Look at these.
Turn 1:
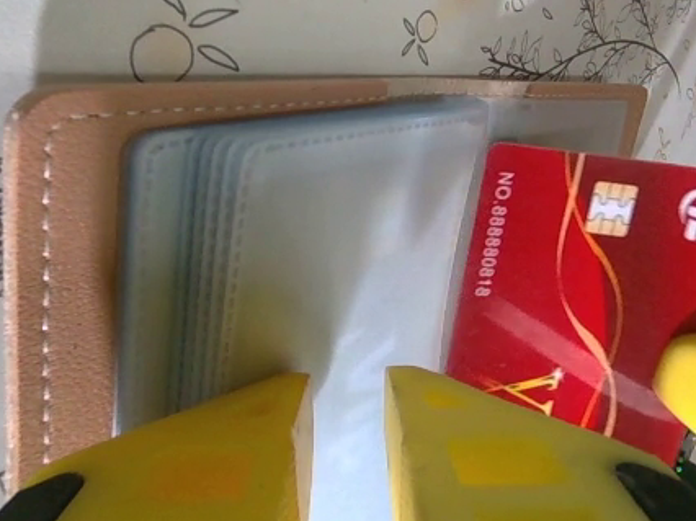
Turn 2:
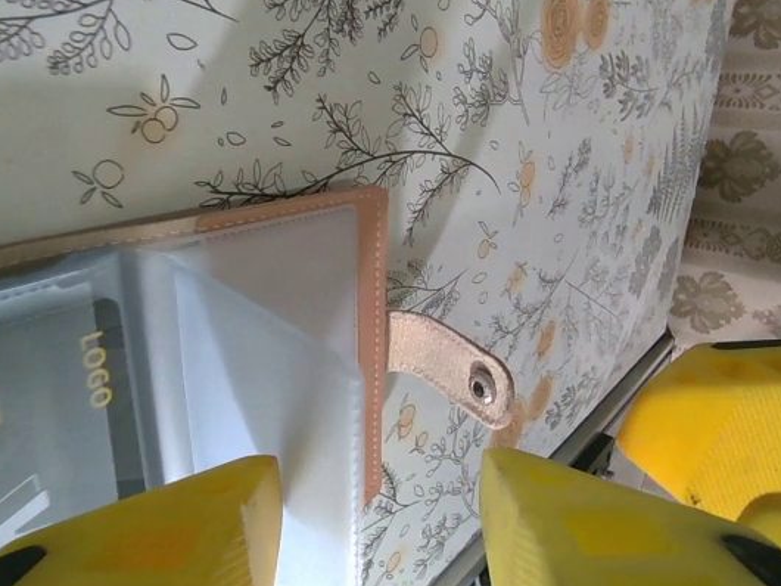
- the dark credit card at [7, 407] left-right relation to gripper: left
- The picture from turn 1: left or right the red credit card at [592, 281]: right
